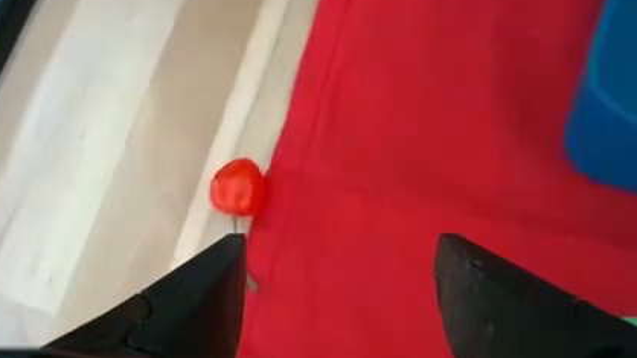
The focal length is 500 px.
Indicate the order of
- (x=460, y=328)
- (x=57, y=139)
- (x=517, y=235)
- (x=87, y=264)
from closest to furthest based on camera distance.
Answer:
(x=460, y=328), (x=517, y=235), (x=87, y=264), (x=57, y=139)

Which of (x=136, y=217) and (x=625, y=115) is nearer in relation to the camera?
(x=625, y=115)

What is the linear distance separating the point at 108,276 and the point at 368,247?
117 mm

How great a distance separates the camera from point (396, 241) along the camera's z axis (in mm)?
199

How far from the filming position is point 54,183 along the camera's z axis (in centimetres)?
24.1

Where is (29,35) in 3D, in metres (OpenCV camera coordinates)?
(-0.168, -0.083, 0.277)

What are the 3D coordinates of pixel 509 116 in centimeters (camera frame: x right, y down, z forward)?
(7.9, -2.6, 20.8)

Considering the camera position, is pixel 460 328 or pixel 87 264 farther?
pixel 87 264

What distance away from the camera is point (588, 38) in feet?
0.69

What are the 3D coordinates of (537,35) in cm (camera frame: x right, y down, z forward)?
(9.5, -6.3, 21.7)

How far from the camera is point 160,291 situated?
0.247 feet

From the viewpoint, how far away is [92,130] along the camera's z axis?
247 mm

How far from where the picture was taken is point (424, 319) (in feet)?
0.62

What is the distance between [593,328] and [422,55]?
0.18 meters

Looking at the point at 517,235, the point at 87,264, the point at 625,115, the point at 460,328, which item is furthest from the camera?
the point at 87,264

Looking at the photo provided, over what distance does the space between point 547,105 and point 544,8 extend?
1.89 inches

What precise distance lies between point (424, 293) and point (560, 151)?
0.08m

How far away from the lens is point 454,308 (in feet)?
0.31

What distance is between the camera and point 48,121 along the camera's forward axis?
0.835 ft

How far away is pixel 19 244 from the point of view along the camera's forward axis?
0.23 metres

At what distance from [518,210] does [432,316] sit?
0.175ft

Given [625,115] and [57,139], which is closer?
[625,115]
